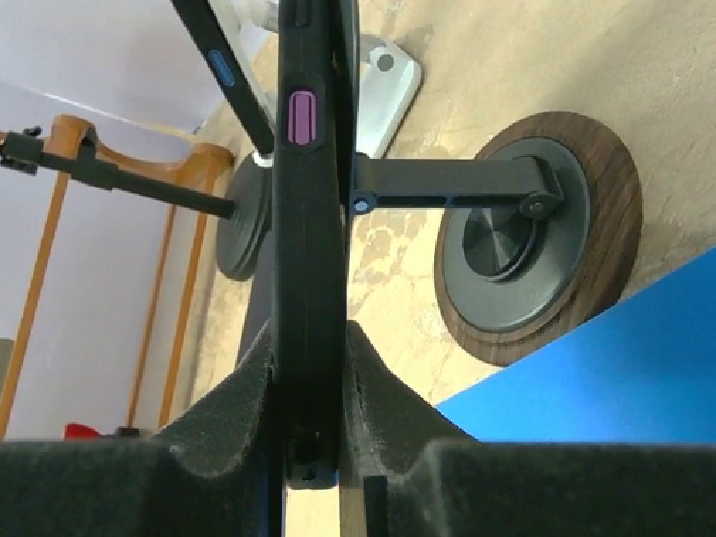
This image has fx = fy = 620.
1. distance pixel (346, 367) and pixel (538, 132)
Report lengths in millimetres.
About 151mm.
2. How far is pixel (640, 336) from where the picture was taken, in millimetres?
About 168mm.
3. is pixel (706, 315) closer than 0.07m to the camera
No.
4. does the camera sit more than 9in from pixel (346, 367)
No.
